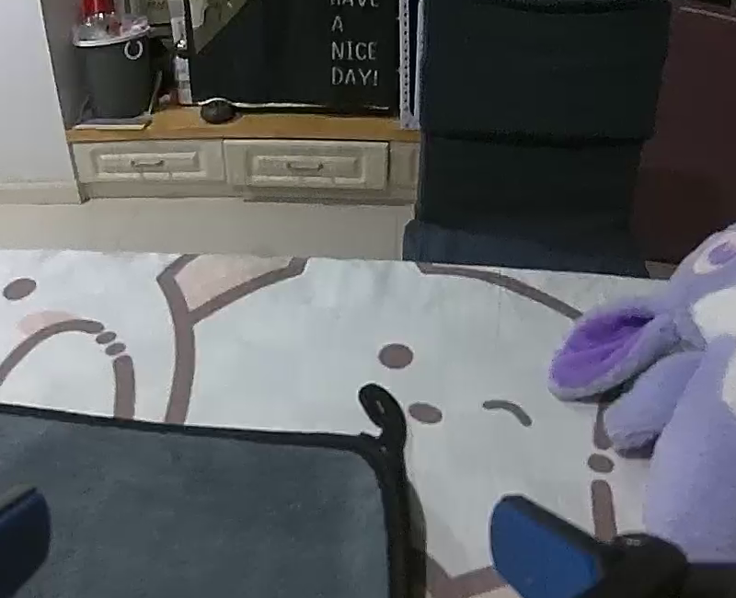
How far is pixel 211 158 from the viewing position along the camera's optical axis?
2.008 meters

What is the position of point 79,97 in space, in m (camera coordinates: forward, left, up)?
(2.013, 0.913, 0.670)

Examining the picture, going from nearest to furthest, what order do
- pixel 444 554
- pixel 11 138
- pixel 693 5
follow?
pixel 444 554
pixel 693 5
pixel 11 138

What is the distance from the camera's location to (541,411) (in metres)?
0.359

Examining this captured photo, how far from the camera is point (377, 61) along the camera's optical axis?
74.70 inches

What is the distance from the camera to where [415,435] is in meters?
0.342

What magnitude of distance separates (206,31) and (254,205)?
0.554 m

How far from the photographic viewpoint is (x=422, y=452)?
334 millimetres

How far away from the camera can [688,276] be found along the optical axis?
0.365m

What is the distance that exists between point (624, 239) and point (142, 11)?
1680 millimetres

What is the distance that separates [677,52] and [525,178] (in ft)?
2.479

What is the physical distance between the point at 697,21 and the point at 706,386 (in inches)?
58.54

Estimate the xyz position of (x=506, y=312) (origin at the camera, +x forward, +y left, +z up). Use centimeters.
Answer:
(42.8, -8.8, -0.8)

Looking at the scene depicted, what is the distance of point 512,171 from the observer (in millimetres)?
1077

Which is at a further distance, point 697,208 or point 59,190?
point 59,190

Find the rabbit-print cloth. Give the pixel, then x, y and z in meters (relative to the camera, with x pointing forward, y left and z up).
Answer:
[255,315], at (0.417, 0.069, -0.010)

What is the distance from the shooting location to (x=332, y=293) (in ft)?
1.438

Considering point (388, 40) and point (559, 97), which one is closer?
point (559, 97)
